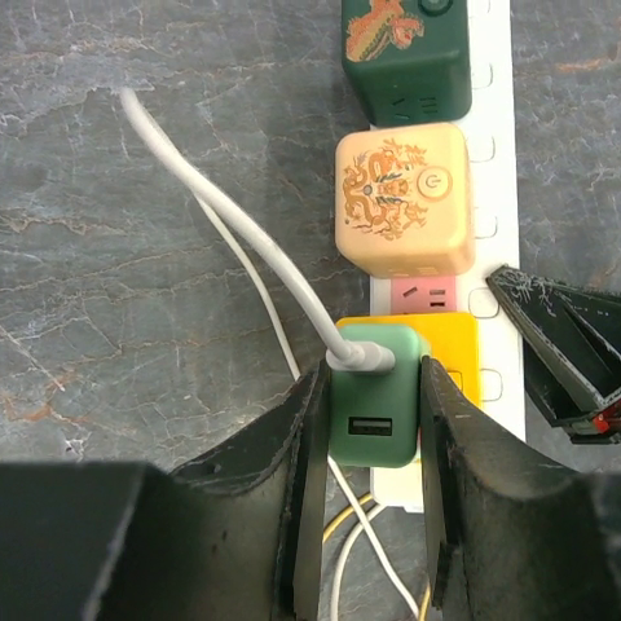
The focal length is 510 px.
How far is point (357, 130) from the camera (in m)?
0.303
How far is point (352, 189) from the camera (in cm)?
21.3
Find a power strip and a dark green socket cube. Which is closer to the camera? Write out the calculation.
Power strip: at (488, 130), depth ≈ 26.4 cm
Dark green socket cube: at (405, 45), depth ≈ 21.7 cm
Compare the depths: 21.7 < 26.4
Closer to the camera: dark green socket cube
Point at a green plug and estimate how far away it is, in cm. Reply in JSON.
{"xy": [373, 426], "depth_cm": 13.9}
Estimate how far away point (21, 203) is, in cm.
22.1
